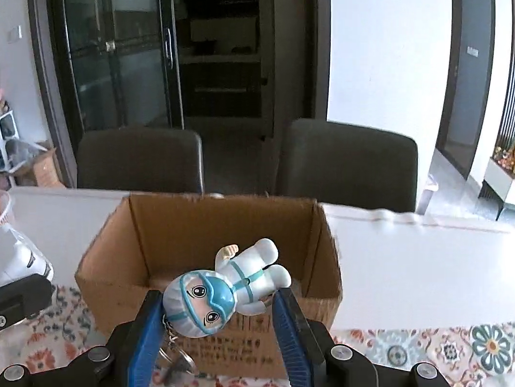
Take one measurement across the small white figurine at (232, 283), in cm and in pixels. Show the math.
Actual span ≈ 4.9 cm
Edges: (165, 313), (279, 264)
Span in pixels = √((279 - 165)² + (313 - 264)²) = 124 px
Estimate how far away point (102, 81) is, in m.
1.473
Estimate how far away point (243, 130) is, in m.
3.004
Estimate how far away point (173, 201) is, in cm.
35.1
